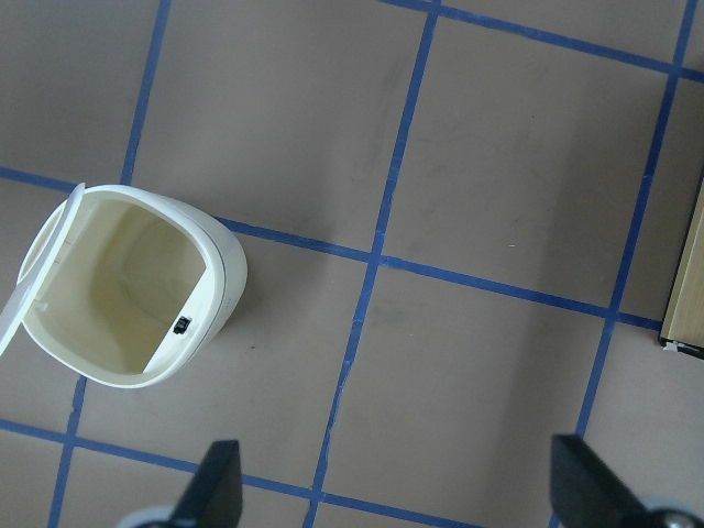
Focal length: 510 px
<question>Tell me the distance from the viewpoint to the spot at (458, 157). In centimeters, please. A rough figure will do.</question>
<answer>48 centimeters</answer>
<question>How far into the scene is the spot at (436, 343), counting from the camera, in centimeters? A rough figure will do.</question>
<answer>49 centimeters</answer>
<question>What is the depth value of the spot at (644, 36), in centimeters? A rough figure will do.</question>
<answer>47 centimeters</answer>
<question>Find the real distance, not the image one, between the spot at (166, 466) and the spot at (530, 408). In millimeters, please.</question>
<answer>359 millimeters</answer>
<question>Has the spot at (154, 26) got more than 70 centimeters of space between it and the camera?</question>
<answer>nope</answer>
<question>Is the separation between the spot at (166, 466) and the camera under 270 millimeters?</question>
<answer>nope</answer>
